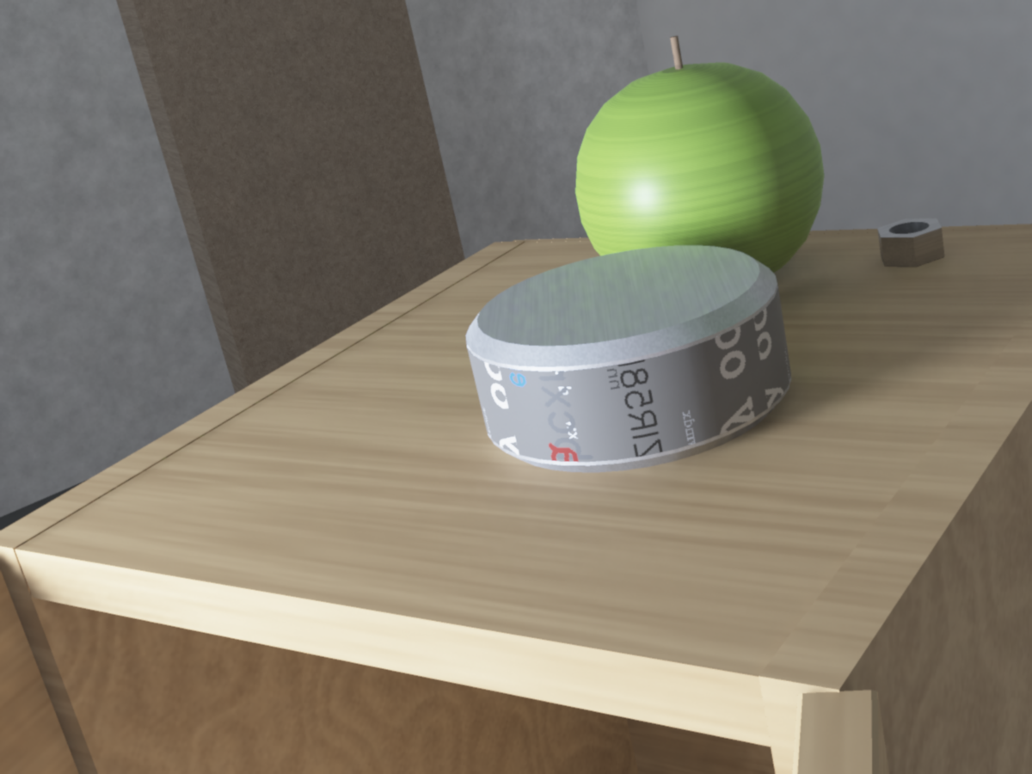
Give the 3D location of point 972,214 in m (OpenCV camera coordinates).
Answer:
(1.378, -0.521, 4.206)

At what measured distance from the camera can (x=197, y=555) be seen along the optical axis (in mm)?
359

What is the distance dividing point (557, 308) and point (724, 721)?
0.139m

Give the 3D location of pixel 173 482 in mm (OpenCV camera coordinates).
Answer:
(-101, 28, 411)

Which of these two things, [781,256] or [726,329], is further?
[781,256]

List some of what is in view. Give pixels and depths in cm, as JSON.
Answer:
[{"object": "can", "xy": [630, 358], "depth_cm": 33.7}]

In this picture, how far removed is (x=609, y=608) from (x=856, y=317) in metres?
0.167

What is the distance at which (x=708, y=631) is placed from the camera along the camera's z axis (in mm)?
275

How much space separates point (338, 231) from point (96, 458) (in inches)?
60.03

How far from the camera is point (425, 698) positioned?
54.0 cm

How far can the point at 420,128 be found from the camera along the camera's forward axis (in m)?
2.985

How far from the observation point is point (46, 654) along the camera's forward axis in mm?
402

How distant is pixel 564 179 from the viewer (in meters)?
4.958

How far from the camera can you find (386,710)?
1.710 feet

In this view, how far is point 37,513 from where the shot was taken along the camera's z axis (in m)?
0.409

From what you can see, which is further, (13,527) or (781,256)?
(781,256)

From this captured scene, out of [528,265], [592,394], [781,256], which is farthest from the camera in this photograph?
[528,265]

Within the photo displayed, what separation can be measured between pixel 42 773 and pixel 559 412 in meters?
0.192
